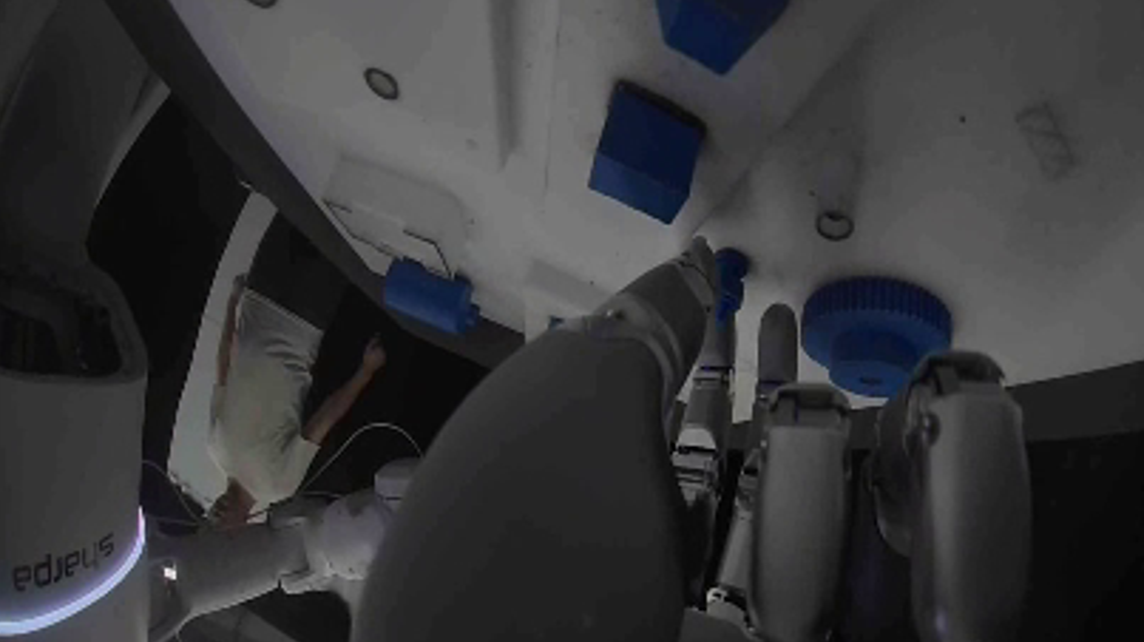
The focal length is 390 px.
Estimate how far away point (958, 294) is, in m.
0.103
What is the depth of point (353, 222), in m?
0.167
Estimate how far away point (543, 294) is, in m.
0.214
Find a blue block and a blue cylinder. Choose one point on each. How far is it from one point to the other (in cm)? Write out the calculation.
Blue block: pixel (645, 151), depth ≈ 7.8 cm
Blue cylinder: pixel (441, 305), depth ≈ 25.5 cm
Difference across the image ≈ 13.7 cm
Depth difference = 25.5 - 7.8 = 17.7 cm
Total distance = √(difference across the image² + depth difference²) = √(13.7² + 17.7²) = 22.4 cm
